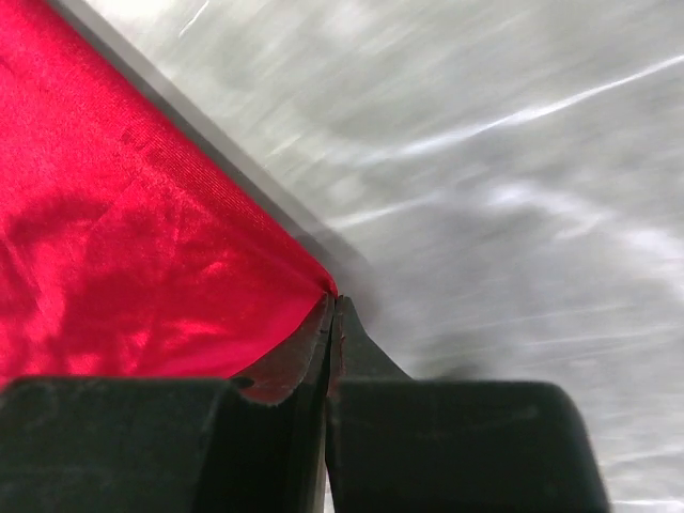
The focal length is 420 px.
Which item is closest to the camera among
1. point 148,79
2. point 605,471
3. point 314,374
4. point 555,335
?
point 314,374

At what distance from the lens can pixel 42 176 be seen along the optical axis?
13.9cm

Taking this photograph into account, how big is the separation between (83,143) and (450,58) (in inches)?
4.56

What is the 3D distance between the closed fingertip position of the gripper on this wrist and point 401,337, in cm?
4.9

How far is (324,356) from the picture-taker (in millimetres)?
94

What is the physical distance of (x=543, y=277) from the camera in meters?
0.167

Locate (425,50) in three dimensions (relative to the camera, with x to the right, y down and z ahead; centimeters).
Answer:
(2.2, -5.8, 12.0)

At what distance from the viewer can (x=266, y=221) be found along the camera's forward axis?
0.479 ft

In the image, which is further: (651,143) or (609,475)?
(609,475)

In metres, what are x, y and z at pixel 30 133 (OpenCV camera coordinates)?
(-0.101, -0.038, 0.131)

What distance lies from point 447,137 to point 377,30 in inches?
1.52

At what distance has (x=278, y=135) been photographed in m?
0.133

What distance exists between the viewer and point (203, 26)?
0.378 ft

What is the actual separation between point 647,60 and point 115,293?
198 mm

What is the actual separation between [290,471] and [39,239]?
145 mm

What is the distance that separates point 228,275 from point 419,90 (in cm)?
9.3

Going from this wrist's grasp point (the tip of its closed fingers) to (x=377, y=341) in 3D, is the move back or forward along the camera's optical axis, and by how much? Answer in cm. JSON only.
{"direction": "forward", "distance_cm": 3.7}

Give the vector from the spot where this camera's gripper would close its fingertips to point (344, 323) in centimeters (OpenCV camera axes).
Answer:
(0.4, 0.0, -3.5)

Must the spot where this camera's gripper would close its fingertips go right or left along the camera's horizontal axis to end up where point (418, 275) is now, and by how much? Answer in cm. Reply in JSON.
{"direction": "right", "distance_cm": 3.2}

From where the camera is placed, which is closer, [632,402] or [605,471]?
[632,402]

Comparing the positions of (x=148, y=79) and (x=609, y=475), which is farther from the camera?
(x=609, y=475)

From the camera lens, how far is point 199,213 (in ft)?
0.472

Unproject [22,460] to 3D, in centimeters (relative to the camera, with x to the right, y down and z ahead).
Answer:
(-2.4, 1.5, 3.0)

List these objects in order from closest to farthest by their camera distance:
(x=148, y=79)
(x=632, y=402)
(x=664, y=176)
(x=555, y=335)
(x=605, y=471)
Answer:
(x=148, y=79) < (x=664, y=176) < (x=555, y=335) < (x=632, y=402) < (x=605, y=471)

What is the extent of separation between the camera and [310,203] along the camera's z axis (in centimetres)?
14.7

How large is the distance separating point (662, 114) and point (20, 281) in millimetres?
237

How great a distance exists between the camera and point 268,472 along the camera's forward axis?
0.052 meters
